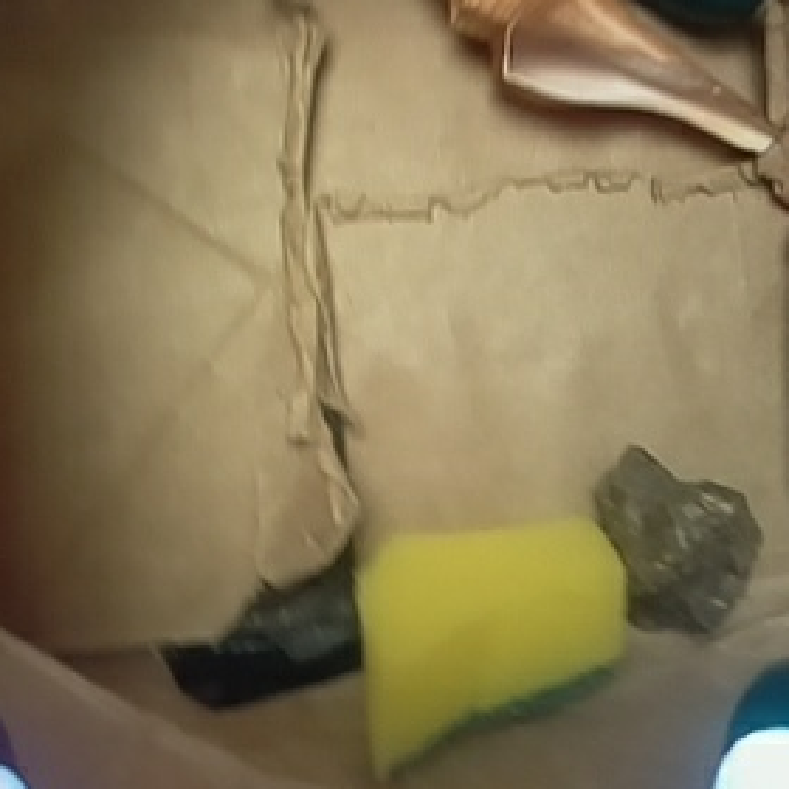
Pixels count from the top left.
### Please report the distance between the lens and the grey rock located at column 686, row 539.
7.1 inches, roughly.

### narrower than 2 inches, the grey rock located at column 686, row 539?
Yes.

